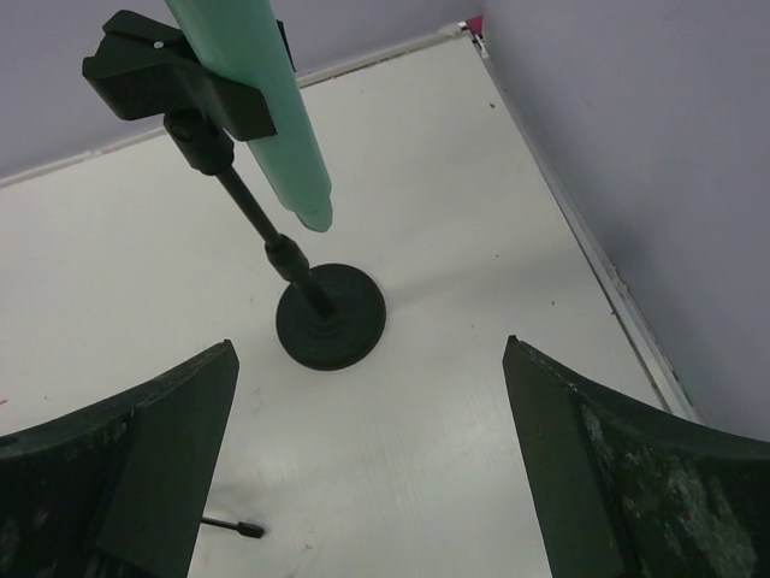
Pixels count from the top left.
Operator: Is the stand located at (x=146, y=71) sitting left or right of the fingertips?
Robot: left
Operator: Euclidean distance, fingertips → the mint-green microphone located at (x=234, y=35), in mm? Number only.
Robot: 121
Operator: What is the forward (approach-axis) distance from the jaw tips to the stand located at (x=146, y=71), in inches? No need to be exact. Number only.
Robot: 4
